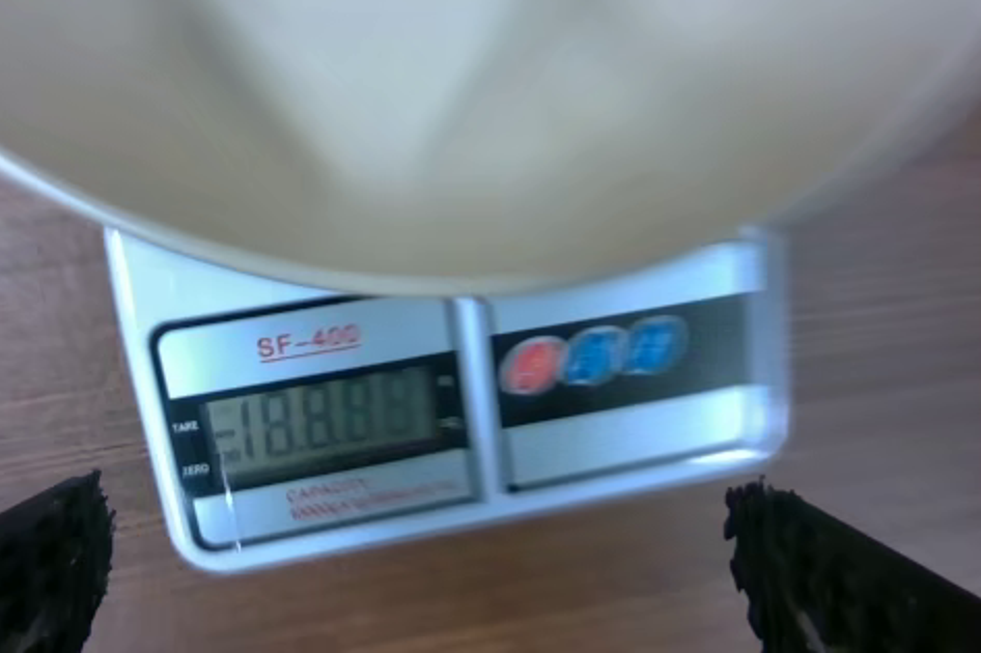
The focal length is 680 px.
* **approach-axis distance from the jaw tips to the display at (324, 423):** 52mm.
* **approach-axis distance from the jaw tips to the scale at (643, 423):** 61mm.
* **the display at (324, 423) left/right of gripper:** Left.
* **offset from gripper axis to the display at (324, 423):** 25mm to the left and 24mm down.
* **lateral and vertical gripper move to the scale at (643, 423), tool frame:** 51mm to the right and 31mm down.
